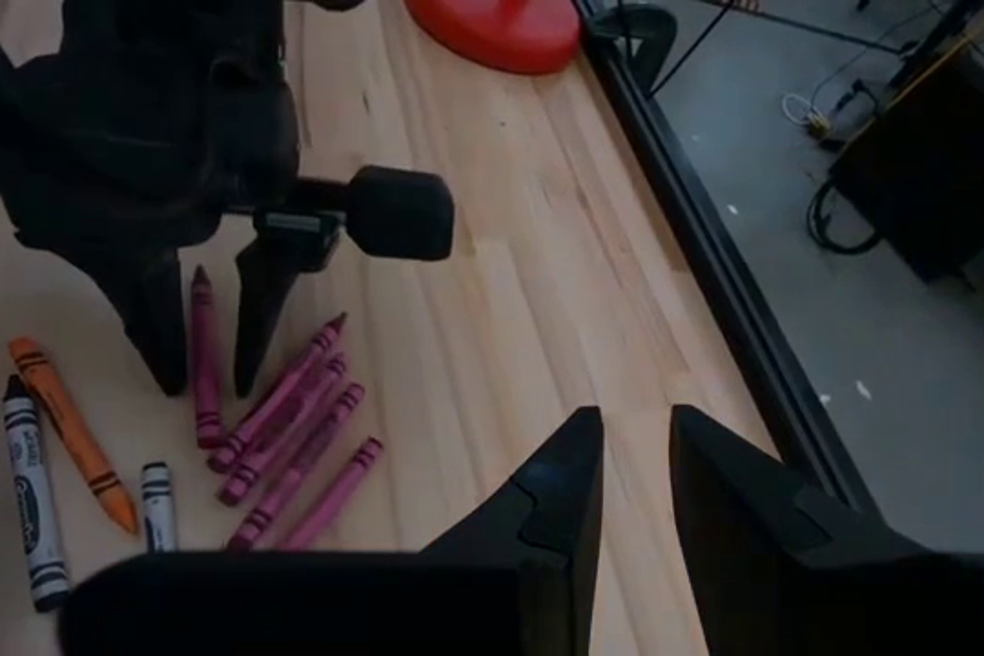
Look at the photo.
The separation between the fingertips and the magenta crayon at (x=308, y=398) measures 20.3 cm.
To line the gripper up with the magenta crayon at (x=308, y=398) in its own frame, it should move 13.2 cm left and 6.5 cm down.
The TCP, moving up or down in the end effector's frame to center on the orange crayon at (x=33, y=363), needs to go 3.6 cm down.
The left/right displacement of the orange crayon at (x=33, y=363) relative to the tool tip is 22.4 cm left.
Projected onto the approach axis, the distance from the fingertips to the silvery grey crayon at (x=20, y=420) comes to 9.5 cm.
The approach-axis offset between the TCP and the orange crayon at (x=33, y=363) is 11.2 cm.
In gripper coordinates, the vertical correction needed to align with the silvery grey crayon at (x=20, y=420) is 5.1 cm down.
